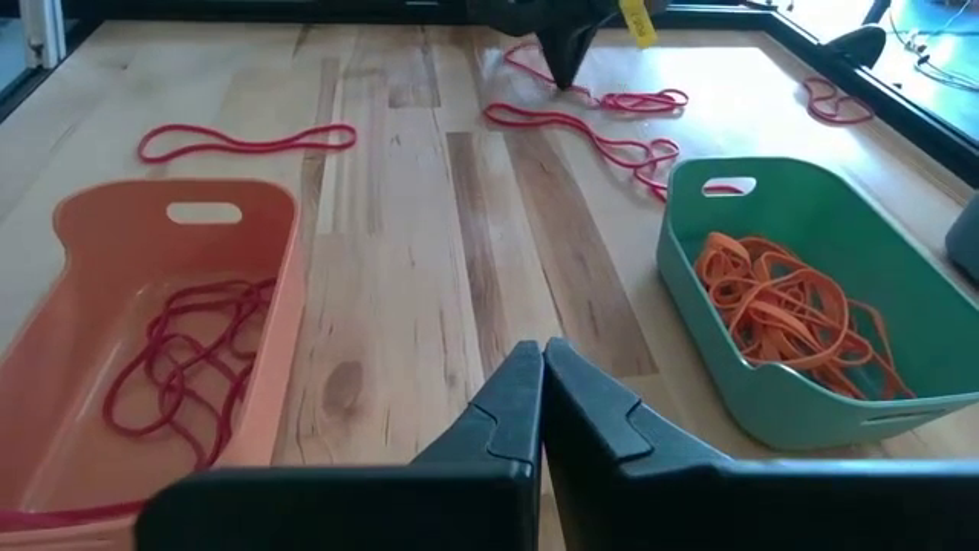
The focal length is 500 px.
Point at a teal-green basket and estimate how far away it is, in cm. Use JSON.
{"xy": [803, 208], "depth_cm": 28.9}
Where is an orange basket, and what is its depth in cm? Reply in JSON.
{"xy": [150, 238], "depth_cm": 24.1}
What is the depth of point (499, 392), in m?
0.077
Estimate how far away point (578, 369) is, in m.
0.088
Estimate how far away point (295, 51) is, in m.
0.465
